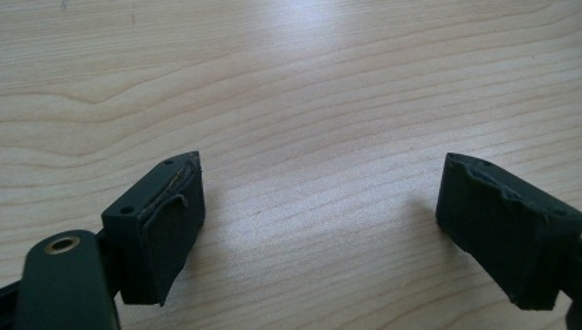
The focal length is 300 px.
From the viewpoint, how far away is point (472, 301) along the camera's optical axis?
0.088 metres

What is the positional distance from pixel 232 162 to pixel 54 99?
8.2cm

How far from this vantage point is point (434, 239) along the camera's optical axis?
0.317 feet

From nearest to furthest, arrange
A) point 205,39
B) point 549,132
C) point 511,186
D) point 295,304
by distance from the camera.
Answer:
1. point 511,186
2. point 295,304
3. point 549,132
4. point 205,39

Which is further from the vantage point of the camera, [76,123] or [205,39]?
[205,39]

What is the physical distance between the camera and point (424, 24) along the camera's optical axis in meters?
0.142

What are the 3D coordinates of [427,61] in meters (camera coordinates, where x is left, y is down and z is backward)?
(-0.060, -0.046, -0.131)

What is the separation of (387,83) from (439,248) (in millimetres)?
69

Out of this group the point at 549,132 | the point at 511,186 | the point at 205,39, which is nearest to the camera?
the point at 511,186

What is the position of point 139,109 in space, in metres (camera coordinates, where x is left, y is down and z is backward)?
(0.062, -0.023, -0.120)

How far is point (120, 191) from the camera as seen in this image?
0.343ft

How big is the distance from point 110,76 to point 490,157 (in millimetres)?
157

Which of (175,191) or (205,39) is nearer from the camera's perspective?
(175,191)

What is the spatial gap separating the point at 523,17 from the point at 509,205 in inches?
5.31

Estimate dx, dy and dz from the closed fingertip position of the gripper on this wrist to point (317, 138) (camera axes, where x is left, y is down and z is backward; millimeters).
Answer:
(-1, -18, 0)

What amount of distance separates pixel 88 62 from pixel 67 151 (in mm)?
46

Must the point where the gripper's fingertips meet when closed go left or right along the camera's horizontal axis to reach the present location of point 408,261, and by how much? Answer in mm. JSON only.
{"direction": "right", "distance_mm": 27}

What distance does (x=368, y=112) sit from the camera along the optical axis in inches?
4.69

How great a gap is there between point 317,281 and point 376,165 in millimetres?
46

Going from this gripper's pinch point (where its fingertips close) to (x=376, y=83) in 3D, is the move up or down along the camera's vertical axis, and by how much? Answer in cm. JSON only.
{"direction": "up", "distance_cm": 4.2}

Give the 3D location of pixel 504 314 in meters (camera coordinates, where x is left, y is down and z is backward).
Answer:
(-0.063, 0.044, -0.087)

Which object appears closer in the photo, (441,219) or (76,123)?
(441,219)

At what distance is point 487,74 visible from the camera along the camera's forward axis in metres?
0.128

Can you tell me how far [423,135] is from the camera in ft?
0.375

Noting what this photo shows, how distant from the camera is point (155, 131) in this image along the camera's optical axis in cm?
11.5

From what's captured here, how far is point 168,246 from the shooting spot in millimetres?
69

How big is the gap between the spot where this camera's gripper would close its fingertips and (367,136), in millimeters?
27
